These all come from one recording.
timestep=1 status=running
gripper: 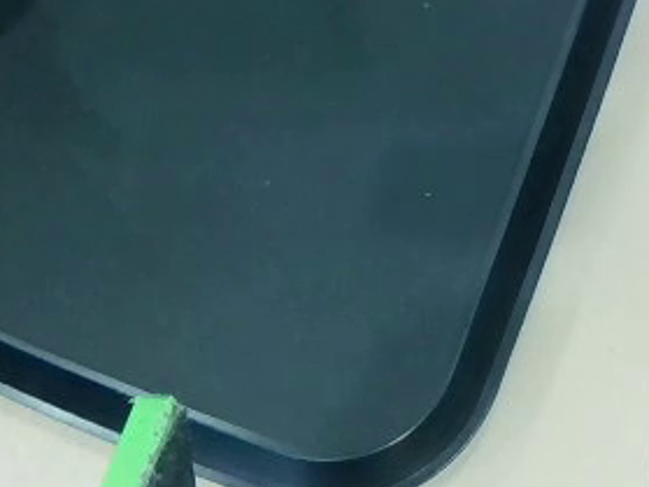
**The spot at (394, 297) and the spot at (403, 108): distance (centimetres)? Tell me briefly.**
The distance is about 6.4 centimetres.

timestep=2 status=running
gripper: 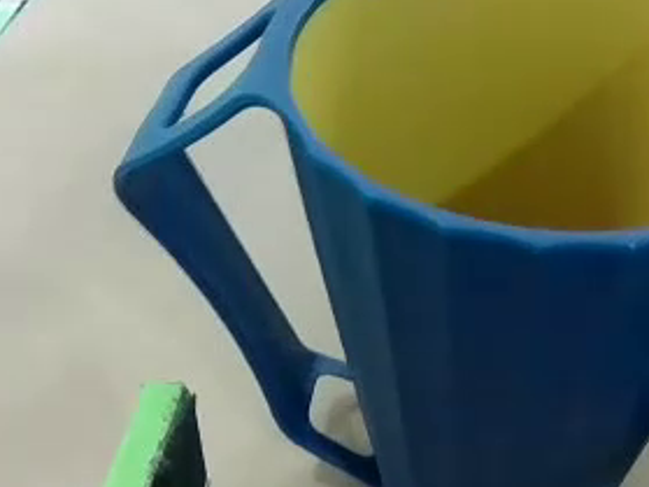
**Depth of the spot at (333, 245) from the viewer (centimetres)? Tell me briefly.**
Roughly 11.3 centimetres.

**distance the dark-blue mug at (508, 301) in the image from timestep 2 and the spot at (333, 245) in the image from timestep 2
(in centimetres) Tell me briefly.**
Best guess: 2.7 centimetres.

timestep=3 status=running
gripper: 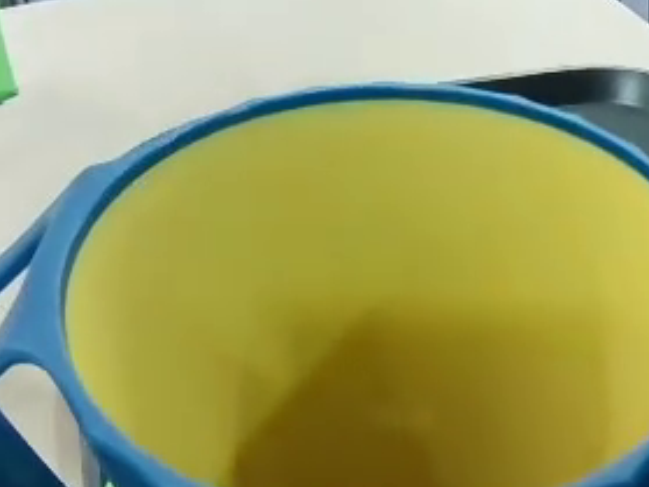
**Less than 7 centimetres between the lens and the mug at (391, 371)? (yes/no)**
No

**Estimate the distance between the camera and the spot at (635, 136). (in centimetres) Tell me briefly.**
Maybe 32.7 centimetres.

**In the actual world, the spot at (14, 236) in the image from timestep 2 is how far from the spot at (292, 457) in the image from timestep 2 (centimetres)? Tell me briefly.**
12.3 centimetres or so.

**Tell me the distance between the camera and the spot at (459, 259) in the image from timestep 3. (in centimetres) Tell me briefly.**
About 13.4 centimetres.

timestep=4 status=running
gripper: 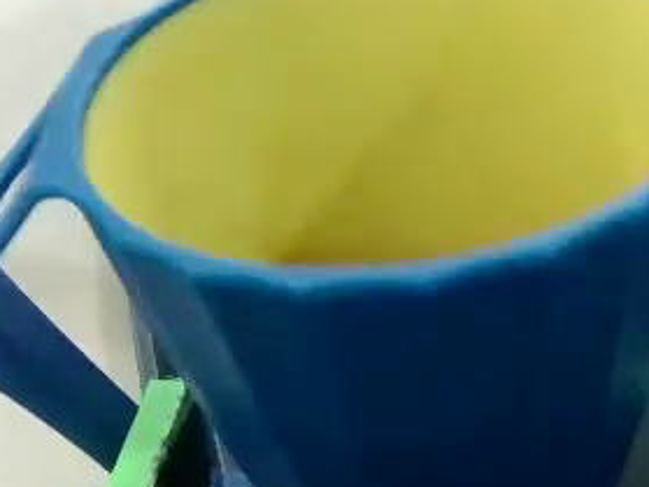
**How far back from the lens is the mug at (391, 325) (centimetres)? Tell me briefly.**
The depth is 7.5 centimetres.

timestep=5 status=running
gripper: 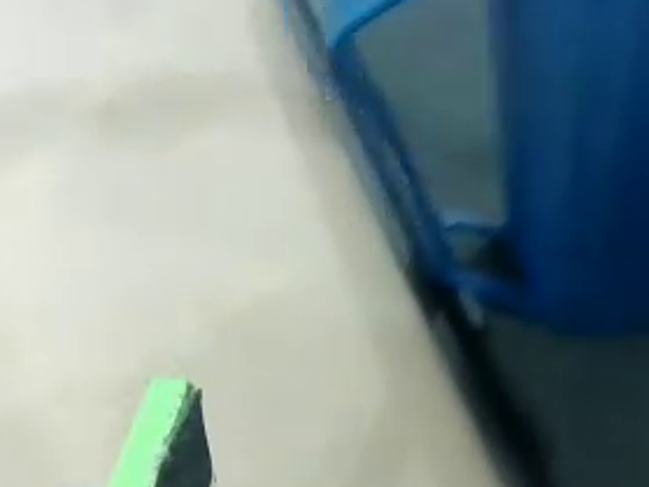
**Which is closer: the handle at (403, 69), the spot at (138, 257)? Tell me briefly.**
It looks like the spot at (138, 257) is nearer.

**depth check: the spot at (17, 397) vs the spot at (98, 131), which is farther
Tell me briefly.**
The spot at (98, 131).

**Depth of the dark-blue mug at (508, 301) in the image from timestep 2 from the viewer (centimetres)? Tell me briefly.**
Its depth is about 9.7 centimetres.

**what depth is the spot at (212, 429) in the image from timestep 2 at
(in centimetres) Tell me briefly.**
Roughly 21.1 centimetres.

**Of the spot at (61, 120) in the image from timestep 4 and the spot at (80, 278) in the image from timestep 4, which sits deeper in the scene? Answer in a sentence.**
The spot at (80, 278) in the image from timestep 4 is deeper.

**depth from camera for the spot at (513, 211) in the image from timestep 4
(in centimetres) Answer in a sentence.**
The spot at (513, 211) in the image from timestep 4 sits about 12.8 centimetres away.

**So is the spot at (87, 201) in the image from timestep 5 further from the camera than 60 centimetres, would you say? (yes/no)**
No

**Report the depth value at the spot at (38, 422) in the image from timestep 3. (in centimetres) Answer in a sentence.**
The spot at (38, 422) in the image from timestep 3 sits about 23.3 centimetres away.

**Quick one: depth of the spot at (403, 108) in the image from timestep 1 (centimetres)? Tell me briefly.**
Depth: 28.0 centimetres.

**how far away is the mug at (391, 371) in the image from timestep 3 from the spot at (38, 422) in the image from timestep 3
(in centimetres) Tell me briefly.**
I get 13.1 centimetres.

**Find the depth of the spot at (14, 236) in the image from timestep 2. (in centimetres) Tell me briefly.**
Depth: 26.3 centimetres.

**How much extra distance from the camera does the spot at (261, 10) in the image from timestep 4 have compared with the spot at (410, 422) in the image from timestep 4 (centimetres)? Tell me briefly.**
Estimated 3.3 centimetres.

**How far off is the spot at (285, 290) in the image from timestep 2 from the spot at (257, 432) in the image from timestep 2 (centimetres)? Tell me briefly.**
About 4.7 centimetres.

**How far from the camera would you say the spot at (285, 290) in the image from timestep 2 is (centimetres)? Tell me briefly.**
It's roughly 24.1 centimetres from the lens.

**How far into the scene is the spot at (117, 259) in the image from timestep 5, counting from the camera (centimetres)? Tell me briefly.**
Roughly 25.4 centimetres.

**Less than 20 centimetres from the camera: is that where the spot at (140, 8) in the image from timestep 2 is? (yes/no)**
No

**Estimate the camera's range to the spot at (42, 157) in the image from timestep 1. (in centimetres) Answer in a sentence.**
The spot at (42, 157) in the image from timestep 1 sits about 28.6 centimetres away.

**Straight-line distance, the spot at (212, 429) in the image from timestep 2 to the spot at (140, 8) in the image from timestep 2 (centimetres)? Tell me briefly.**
Estimated: 20.9 centimetres.

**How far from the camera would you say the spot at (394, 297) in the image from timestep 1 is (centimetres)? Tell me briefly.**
Maybe 28.4 centimetres.

